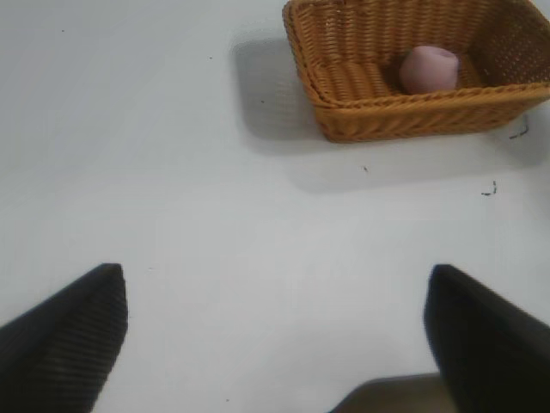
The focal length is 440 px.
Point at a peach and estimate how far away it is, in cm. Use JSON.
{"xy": [429, 69], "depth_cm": 44.3}
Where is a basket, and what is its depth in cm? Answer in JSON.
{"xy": [343, 86], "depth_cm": 48.3}
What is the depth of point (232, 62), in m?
0.509
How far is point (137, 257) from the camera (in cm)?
36.3
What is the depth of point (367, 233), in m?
0.379
